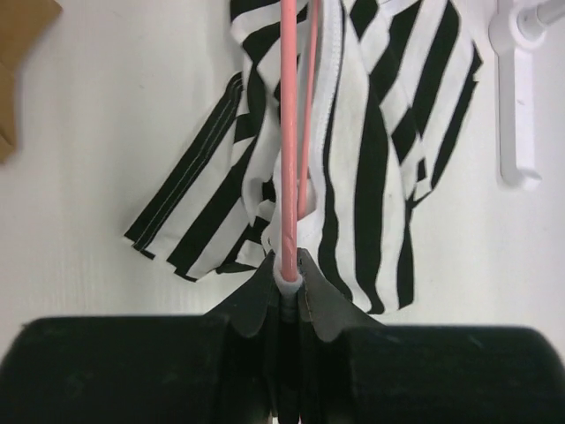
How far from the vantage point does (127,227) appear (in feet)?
0.86

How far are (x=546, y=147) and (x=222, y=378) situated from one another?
512 mm

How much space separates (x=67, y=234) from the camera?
0.815 ft

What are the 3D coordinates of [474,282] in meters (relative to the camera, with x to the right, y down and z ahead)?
(0.200, 0.074, 0.365)

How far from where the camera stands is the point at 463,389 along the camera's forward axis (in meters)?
0.03

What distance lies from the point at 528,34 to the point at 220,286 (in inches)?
16.72

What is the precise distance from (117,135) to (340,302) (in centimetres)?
24.1

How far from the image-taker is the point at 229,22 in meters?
0.30

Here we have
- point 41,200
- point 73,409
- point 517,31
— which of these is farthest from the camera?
point 517,31

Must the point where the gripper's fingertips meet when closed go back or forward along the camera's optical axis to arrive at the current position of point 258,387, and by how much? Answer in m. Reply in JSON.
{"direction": "back", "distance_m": 0.093}

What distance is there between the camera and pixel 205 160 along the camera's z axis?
11.07 inches

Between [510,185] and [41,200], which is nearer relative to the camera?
[41,200]

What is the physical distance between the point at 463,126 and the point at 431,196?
0.09m

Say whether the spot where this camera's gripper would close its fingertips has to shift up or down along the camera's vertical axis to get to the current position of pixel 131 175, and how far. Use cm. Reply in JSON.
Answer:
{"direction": "up", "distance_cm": 4.8}

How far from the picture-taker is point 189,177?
277 mm

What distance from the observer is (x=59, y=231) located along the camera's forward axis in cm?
24.7

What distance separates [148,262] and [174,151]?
0.09 metres

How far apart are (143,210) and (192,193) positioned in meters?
0.04

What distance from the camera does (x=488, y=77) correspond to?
15.53 inches

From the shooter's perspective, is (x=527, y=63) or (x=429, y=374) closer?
(x=429, y=374)

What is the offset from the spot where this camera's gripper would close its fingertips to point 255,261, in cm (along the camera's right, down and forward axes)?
(-2.6, 2.0, 13.0)

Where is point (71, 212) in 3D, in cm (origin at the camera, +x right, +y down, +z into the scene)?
(-15.8, 0.0, 25.0)

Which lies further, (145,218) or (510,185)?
(510,185)

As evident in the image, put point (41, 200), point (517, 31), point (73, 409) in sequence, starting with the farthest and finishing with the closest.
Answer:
point (517, 31)
point (41, 200)
point (73, 409)

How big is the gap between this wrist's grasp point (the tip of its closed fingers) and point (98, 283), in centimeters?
17.7

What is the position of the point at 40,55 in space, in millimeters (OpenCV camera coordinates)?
(-182, -116, 251)

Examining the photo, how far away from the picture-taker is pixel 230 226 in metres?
0.28
